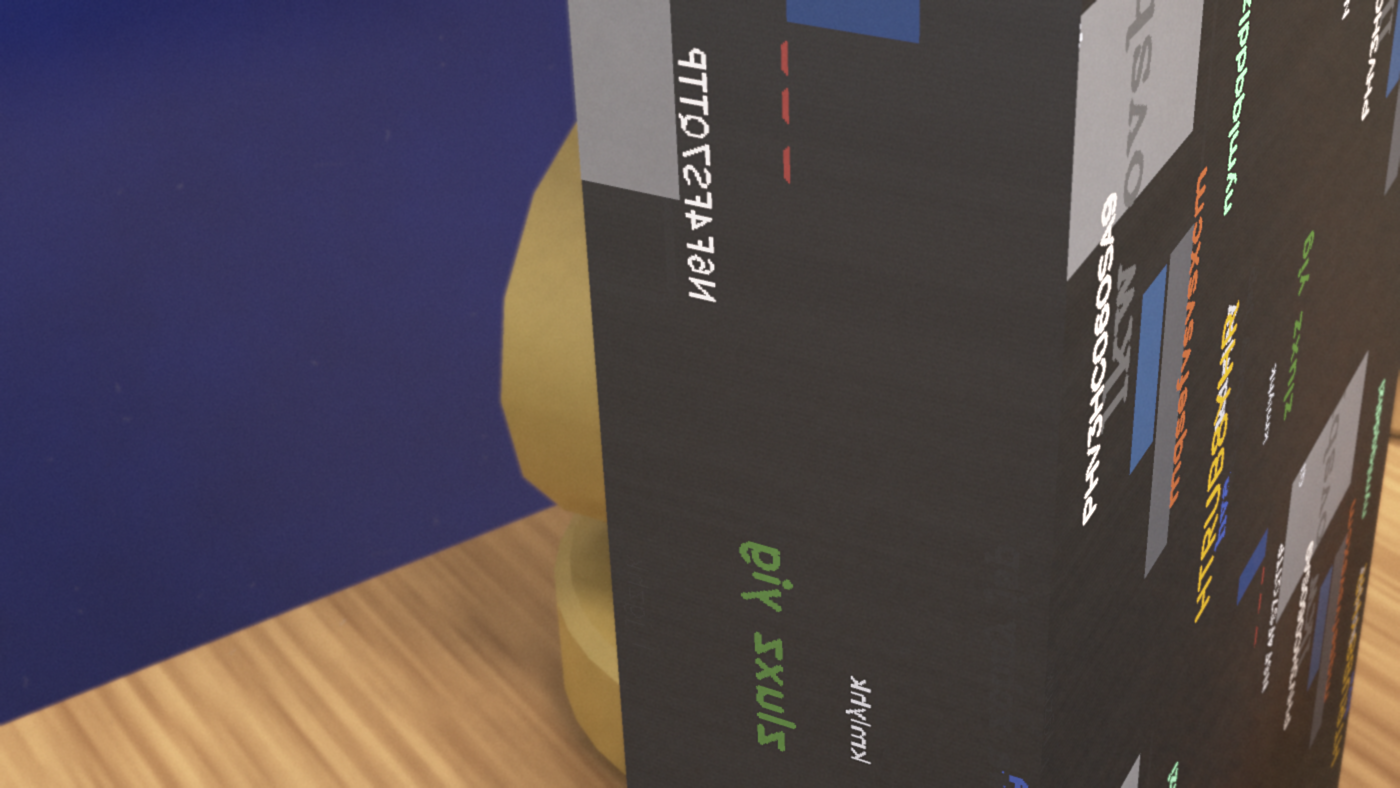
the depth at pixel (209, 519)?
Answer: 82.6 cm.
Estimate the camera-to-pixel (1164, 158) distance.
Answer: 23.0 cm.
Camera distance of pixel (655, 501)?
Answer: 25.0 cm.
